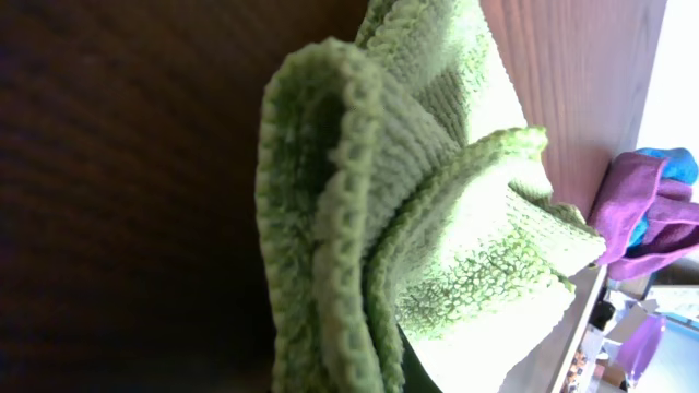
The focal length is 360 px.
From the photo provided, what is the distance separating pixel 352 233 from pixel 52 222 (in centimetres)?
4.2

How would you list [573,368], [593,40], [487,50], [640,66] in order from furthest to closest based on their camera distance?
[573,368] > [640,66] > [593,40] > [487,50]

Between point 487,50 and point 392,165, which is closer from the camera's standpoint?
point 392,165

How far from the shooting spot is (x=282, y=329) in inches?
2.52

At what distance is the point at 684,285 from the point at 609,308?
296mm

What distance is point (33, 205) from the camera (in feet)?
0.143

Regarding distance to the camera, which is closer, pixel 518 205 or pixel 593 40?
pixel 518 205

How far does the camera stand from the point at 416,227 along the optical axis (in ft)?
0.278

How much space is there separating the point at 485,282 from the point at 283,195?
84 mm

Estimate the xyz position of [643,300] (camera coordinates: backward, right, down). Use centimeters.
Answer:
(-114.2, 94.9, 33.8)

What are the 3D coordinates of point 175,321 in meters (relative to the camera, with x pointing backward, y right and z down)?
(-0.063, -0.031, 0.022)

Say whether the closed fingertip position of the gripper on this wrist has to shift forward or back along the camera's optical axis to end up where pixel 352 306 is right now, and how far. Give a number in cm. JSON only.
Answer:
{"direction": "back", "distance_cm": 3.5}

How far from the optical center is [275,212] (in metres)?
0.065

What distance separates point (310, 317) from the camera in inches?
2.54

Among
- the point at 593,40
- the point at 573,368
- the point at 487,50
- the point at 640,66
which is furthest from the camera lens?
the point at 573,368

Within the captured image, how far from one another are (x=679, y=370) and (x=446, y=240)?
3552 mm

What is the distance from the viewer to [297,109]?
0.063m

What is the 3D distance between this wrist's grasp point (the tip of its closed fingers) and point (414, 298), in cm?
2.4

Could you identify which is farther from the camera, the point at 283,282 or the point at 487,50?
the point at 487,50

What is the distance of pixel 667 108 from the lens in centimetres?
57.9

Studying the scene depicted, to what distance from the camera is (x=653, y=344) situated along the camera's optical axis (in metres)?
1.518

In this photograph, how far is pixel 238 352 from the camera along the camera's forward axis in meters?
0.076

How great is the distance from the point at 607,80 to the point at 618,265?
343mm

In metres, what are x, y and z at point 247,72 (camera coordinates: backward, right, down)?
(-0.059, -0.017, -0.021)

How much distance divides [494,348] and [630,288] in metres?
1.342

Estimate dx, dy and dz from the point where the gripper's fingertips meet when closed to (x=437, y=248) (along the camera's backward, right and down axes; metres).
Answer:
(-0.010, 0.026, -0.018)

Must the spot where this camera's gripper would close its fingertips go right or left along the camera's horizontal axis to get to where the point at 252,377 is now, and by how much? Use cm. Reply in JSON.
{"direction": "left", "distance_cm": 2.2}
